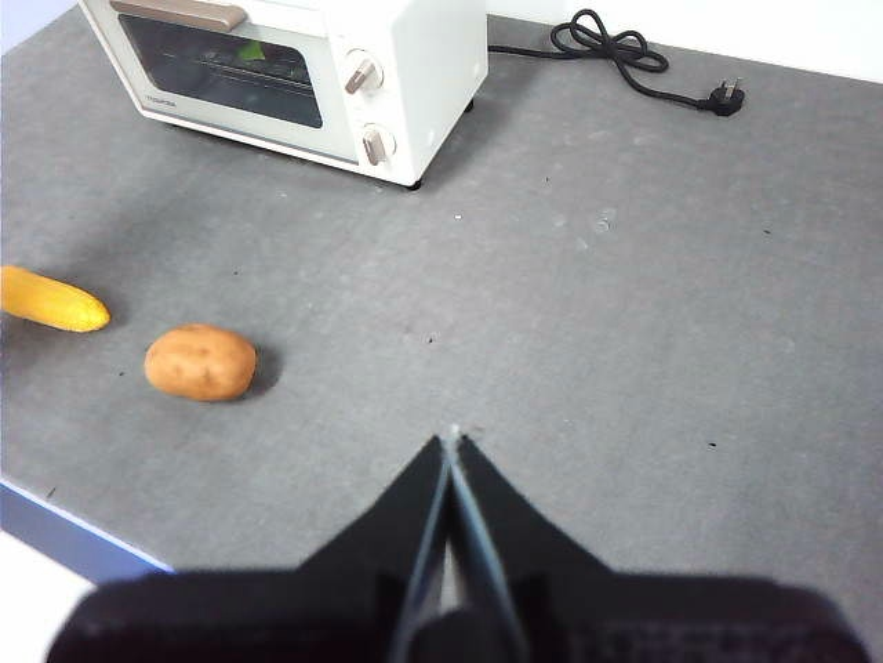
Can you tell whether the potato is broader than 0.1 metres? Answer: No.
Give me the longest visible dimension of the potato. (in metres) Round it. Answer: 0.09
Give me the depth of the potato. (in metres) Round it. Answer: 0.50
